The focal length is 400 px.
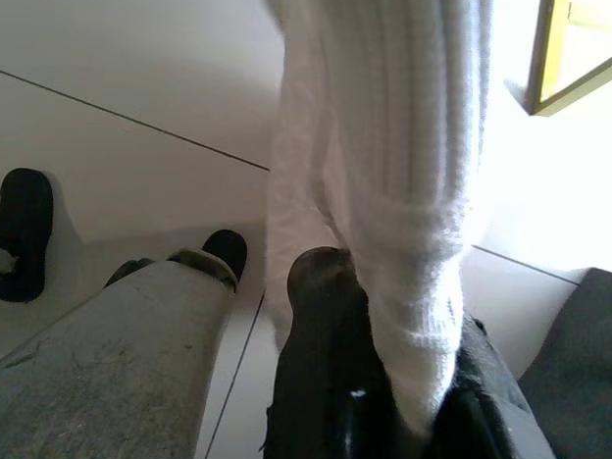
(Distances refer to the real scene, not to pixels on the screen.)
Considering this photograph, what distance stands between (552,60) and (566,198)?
224 mm

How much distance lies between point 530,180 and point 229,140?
48.8 cm

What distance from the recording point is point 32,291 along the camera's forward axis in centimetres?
55.6

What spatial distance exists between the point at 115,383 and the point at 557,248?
0.73m

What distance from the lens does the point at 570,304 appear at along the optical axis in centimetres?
67.6

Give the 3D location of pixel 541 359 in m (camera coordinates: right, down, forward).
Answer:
(0.410, 0.225, 0.684)

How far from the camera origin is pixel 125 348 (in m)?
0.13

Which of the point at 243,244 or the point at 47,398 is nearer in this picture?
the point at 47,398

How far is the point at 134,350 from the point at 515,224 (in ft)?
2.18

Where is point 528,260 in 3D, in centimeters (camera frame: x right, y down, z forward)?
(37.9, 5.2, 67.1)

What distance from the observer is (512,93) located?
1.996 ft

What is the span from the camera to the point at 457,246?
0.184ft

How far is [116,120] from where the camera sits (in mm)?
560

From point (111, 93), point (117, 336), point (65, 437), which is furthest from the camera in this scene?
point (111, 93)

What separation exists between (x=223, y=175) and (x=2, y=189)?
301mm

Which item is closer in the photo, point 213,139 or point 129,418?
point 129,418

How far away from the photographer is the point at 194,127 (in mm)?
562

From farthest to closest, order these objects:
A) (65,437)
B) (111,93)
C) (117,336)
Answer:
(111,93)
(117,336)
(65,437)

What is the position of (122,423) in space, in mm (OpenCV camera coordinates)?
(-48, 50, 103)

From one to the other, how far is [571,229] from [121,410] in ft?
2.47

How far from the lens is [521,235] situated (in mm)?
658

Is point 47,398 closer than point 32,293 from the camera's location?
Yes

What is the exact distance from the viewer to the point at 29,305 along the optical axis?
1.875 feet
